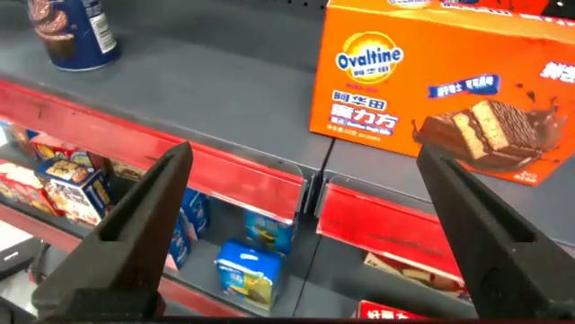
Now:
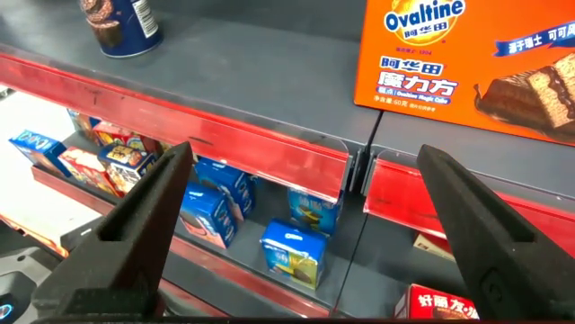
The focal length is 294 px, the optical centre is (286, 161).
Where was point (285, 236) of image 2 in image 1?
[240, 256]
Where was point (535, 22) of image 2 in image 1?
[457, 72]
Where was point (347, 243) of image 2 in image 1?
[301, 263]
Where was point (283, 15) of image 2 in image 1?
[244, 42]
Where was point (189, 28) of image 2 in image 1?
[148, 46]
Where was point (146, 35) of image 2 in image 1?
[103, 51]
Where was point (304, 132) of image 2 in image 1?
[261, 156]
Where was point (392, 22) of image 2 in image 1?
[343, 61]
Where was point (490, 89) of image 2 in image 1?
[425, 124]
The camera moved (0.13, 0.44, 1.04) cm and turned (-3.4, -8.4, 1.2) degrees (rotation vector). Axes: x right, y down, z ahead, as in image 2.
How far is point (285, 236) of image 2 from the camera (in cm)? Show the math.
Same point in image 1: (240, 256)
Lens distortion: small
With the camera's turn undone = (240, 256) rotated by (3.4, 8.4, -1.2) degrees = (286, 237)
Disparity in x = 286 - 285 = 1 px, too small to triangulate
Depth by eye: about 46.9 cm
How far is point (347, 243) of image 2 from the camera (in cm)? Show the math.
Same point in image 1: (301, 263)
Lens distortion: small
With the camera's turn undone = (301, 263) rotated by (3.4, 8.4, -1.2) degrees = (346, 245)
Disparity in y = 245 - 243 = 2 px, too small to triangulate
Depth by eye: about 58.2 cm
